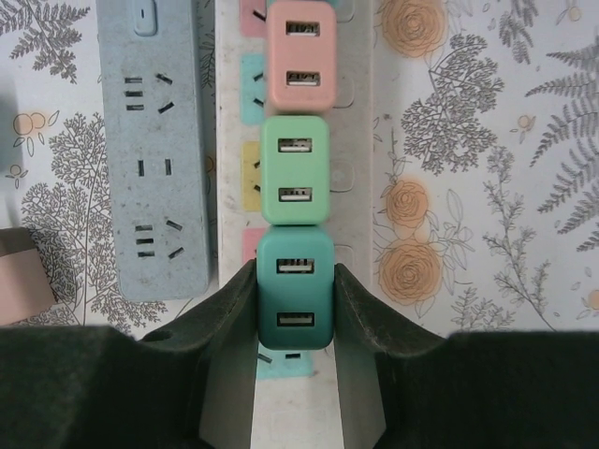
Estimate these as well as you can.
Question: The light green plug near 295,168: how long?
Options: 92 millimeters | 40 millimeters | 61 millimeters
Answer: 40 millimeters

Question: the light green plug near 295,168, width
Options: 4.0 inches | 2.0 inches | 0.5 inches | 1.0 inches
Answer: 1.0 inches

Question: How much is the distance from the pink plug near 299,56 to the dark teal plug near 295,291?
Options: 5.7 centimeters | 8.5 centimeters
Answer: 8.5 centimeters

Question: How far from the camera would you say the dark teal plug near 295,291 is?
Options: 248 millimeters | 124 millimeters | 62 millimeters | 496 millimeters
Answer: 124 millimeters

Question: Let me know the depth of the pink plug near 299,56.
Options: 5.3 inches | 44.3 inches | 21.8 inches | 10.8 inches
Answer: 5.3 inches

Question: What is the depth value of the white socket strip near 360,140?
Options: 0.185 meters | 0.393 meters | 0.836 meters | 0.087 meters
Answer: 0.185 meters

